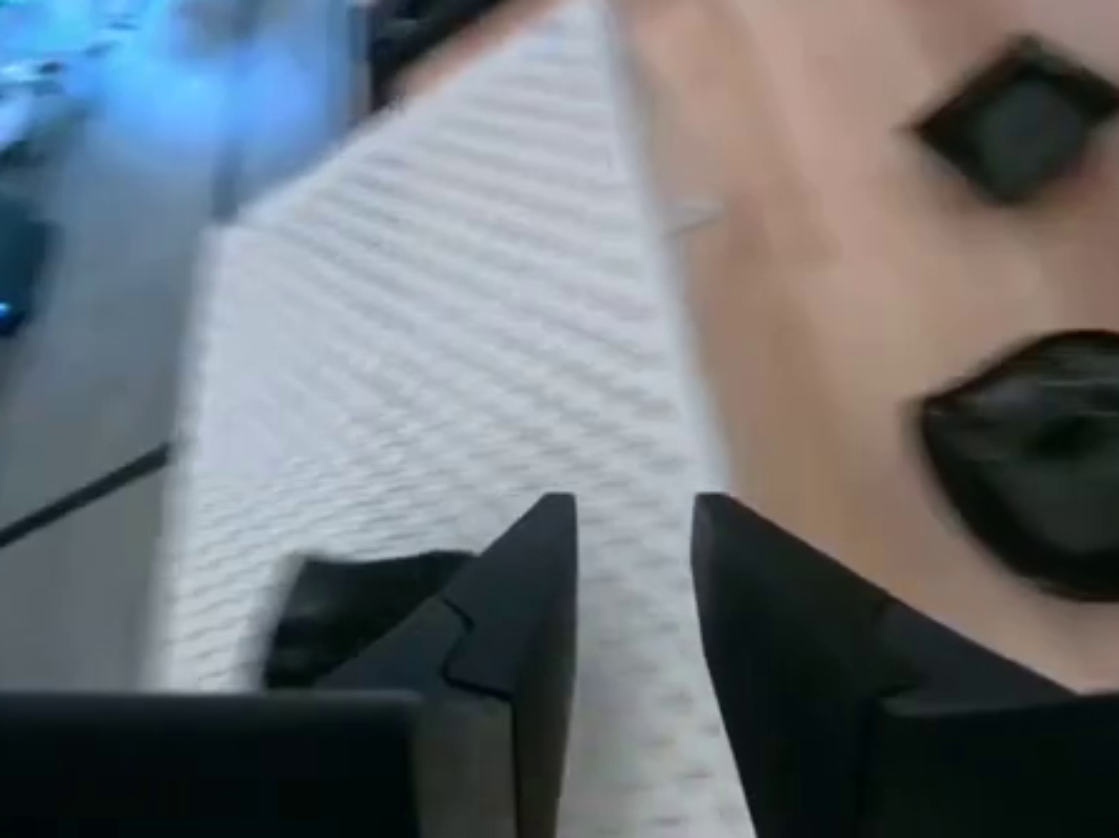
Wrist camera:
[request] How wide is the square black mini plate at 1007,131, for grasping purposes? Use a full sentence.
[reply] The span of the square black mini plate at 1007,131 from edge to edge is 0.057 meters.
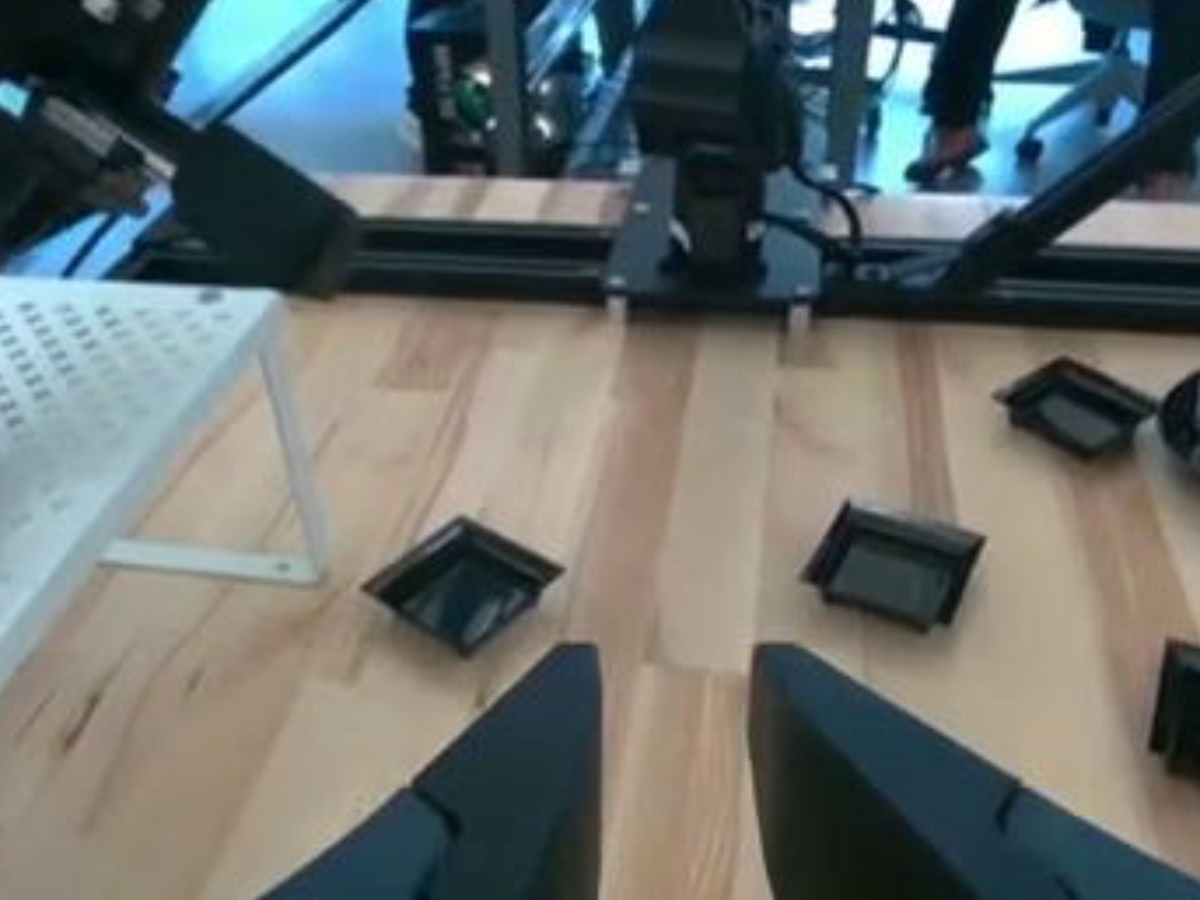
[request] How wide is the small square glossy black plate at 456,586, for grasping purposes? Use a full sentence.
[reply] The span of the small square glossy black plate at 456,586 from edge to edge is 0.054 meters.
